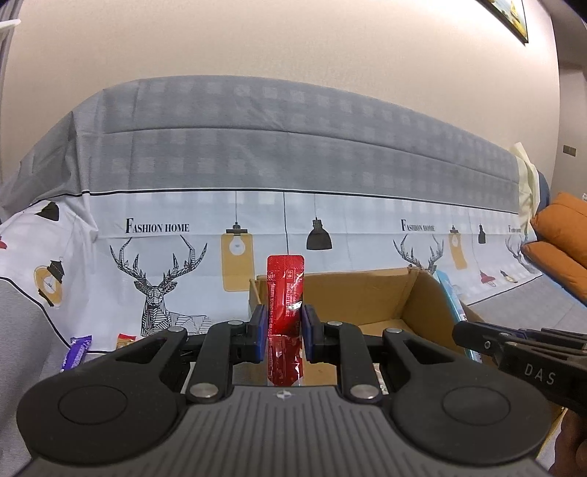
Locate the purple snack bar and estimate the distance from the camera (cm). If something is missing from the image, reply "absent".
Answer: (75, 352), 27.7 cm
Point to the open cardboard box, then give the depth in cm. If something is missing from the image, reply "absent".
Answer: (366, 293), 40.2 cm
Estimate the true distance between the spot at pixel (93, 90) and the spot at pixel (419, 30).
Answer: Approximately 107.7 cm.
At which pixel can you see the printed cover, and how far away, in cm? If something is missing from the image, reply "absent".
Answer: (164, 257), 46.6 cm
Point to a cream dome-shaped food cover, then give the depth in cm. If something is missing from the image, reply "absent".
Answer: absent
